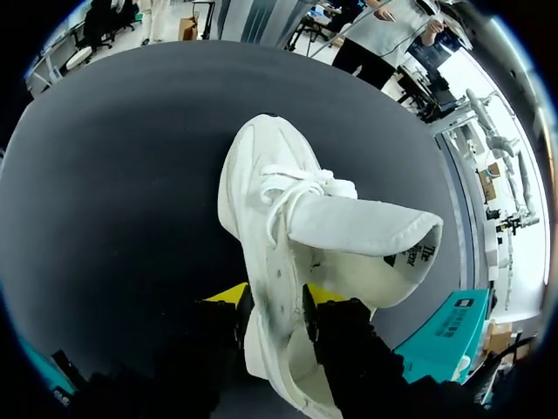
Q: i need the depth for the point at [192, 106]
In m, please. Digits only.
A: 0.198
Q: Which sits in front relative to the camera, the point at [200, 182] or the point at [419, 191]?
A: point at [200, 182]
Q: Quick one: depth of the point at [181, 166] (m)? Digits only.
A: 0.178
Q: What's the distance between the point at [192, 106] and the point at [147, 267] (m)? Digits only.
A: 0.206
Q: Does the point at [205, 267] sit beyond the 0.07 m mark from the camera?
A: yes
